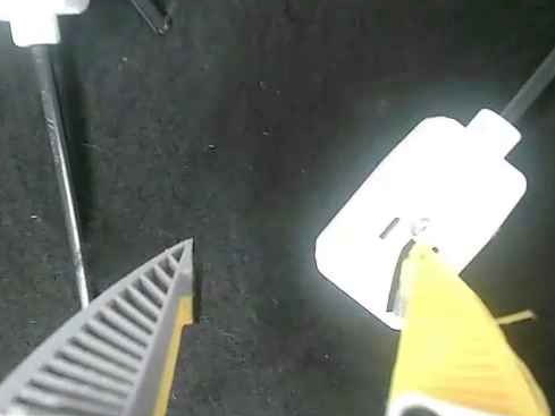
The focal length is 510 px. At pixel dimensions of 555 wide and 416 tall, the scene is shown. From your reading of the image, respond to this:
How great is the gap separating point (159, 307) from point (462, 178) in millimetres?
77

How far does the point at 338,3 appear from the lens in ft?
0.434

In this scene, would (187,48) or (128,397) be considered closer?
(128,397)

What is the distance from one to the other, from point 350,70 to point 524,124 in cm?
4.7

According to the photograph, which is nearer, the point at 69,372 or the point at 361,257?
the point at 69,372

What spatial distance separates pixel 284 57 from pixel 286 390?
0.098 meters

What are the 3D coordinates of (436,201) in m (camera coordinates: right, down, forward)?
(0.038, -0.002, 0.127)

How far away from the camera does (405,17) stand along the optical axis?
5.22 inches

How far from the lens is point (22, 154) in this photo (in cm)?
14.5

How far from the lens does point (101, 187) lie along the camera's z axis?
147mm

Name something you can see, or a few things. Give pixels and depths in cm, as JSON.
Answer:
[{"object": "socket", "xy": [422, 219], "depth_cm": 12.8}]

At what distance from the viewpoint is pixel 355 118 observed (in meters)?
0.139

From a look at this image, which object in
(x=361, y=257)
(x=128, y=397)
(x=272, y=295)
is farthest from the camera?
(x=272, y=295)

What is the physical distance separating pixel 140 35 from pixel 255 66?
1.28 inches

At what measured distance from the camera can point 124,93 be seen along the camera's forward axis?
140mm

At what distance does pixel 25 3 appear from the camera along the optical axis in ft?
0.391

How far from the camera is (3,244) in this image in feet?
0.499

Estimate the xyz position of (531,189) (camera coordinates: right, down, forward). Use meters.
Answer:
(0.068, -0.005, 0.142)
